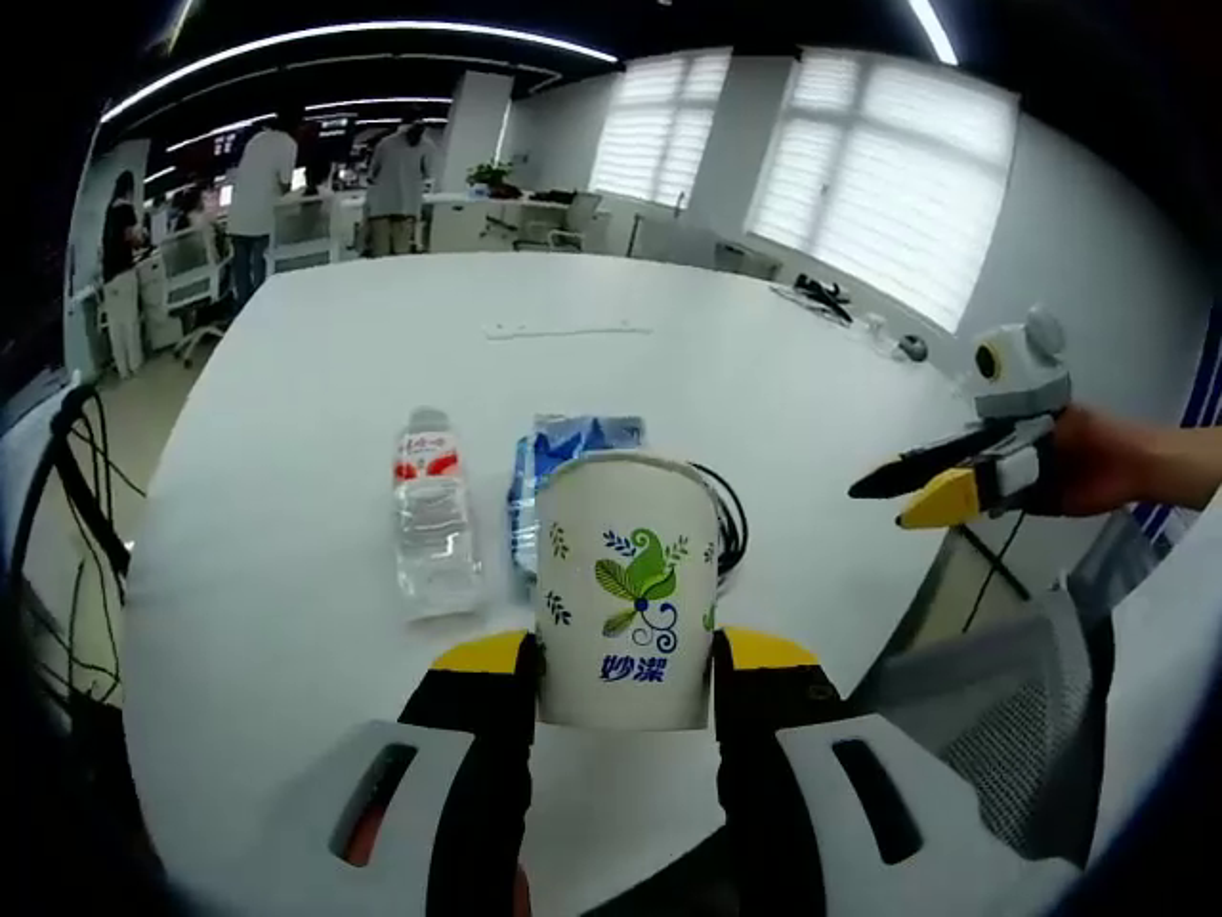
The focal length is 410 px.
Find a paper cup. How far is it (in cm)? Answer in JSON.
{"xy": [625, 597], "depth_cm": 10.2}
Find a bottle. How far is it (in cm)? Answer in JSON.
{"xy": [434, 539], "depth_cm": 22.8}
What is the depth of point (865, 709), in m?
0.210
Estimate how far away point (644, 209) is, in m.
3.504
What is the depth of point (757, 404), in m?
0.546
